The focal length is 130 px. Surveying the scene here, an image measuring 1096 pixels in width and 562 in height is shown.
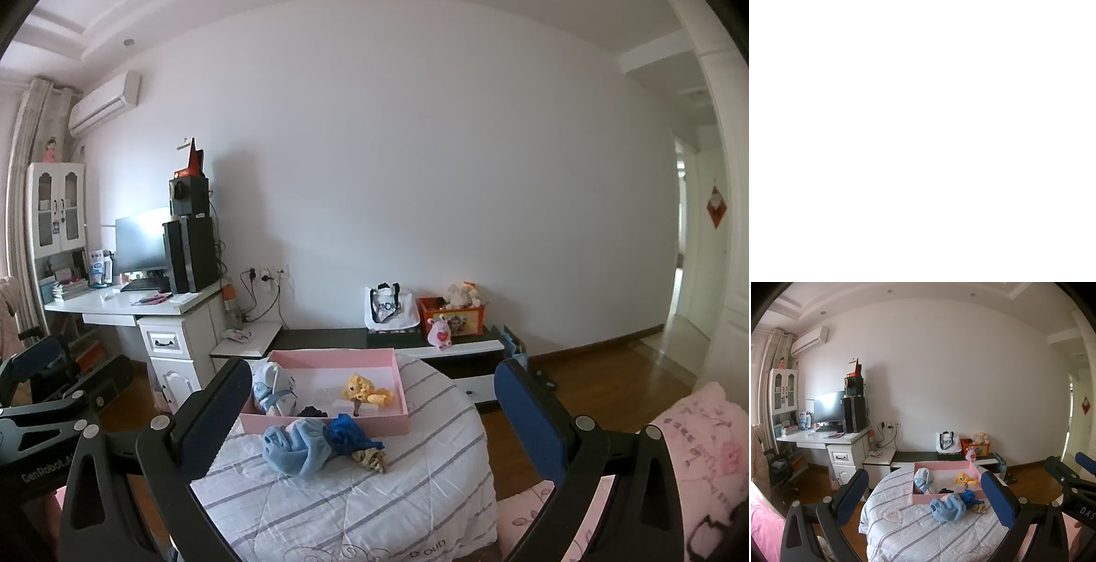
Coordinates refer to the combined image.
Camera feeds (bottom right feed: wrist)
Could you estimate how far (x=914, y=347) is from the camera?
59.18 inches

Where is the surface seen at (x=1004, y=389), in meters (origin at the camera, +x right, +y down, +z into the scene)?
(1.108, -0.641, 1.616)

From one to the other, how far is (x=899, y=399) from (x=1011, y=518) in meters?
1.718

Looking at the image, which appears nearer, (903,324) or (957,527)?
(957,527)

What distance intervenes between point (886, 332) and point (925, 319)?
0.559 m

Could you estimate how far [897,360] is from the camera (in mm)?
1544

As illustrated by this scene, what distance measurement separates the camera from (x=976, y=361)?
60.55 inches

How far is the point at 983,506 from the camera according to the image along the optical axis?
0.431m

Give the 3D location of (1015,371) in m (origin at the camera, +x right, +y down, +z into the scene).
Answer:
(1.317, -0.934, 1.544)

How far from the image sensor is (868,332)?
142.8 centimetres

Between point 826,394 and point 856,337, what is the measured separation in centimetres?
95.2

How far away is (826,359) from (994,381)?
2568 millimetres

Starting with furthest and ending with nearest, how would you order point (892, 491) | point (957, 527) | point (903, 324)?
1. point (903, 324)
2. point (892, 491)
3. point (957, 527)

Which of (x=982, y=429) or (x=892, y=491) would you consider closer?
(x=892, y=491)

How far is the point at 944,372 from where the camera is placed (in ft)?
5.188

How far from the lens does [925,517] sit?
0.409 m

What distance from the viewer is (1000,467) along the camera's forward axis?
4.950 feet
